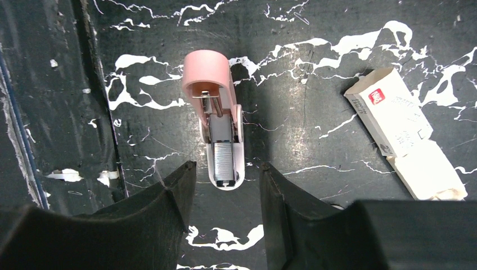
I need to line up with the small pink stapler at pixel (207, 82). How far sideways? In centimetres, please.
left: 0.6
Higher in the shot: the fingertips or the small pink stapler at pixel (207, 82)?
the small pink stapler at pixel (207, 82)
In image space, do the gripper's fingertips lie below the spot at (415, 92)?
yes
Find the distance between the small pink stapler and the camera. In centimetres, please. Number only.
11.1
